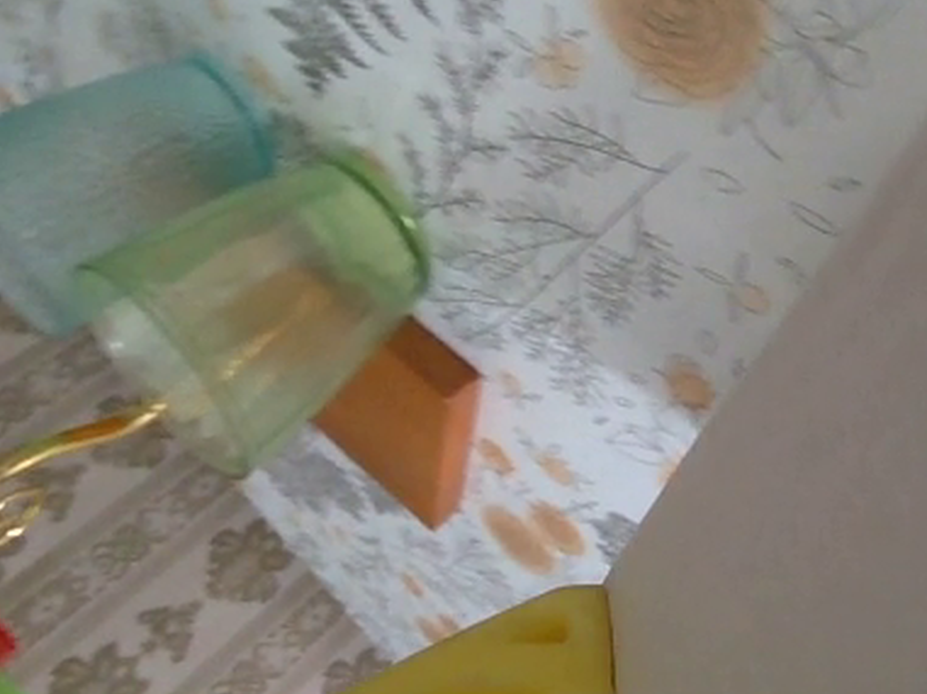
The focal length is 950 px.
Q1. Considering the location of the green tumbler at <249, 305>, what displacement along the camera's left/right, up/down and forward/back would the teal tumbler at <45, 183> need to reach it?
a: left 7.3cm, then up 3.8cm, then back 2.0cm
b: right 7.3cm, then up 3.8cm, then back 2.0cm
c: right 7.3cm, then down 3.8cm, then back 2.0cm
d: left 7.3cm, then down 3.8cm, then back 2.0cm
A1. c

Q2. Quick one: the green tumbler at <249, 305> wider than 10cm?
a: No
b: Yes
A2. a

